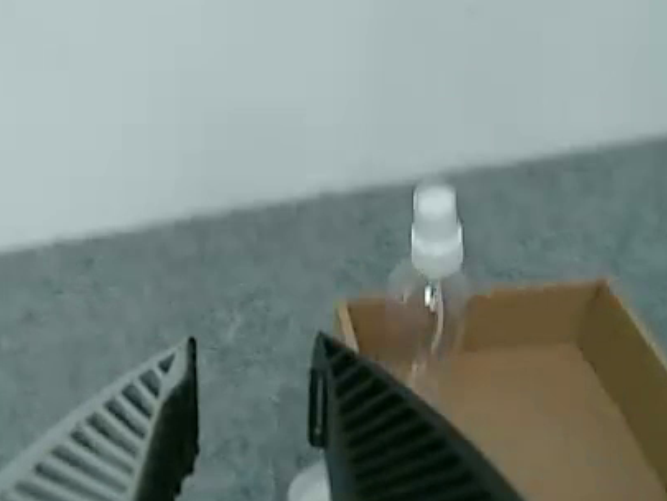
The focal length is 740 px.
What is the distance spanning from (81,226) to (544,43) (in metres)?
0.350

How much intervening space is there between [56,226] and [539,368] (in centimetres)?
32.3

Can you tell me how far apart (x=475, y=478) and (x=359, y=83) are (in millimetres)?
437

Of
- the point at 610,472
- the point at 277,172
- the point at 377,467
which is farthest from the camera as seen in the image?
the point at 277,172

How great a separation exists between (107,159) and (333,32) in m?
0.169

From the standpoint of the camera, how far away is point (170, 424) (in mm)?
105

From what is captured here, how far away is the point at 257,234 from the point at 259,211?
2.6 cm

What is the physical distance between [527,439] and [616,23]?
316mm

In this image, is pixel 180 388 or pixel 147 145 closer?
pixel 180 388

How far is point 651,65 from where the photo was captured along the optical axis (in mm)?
581

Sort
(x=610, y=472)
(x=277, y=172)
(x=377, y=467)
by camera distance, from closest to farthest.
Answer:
(x=377, y=467)
(x=610, y=472)
(x=277, y=172)

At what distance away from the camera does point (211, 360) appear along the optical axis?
407 millimetres

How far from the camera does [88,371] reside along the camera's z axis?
0.397m

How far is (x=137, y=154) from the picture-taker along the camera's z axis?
1.583ft

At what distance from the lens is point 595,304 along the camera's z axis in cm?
43.3

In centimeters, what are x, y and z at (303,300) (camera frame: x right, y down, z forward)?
(-1.8, 3.0, 44.3)

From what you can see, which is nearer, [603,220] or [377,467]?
[377,467]

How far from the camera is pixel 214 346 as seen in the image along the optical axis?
41.4cm

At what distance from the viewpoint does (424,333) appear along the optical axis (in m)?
0.376

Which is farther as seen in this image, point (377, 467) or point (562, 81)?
point (562, 81)

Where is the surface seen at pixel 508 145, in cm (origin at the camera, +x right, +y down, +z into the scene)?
(13.5, -8.2, 58.9)

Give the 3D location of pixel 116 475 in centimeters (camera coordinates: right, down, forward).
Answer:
(-2.7, 2.8, 9.1)

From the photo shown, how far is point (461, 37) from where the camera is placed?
1.676 ft
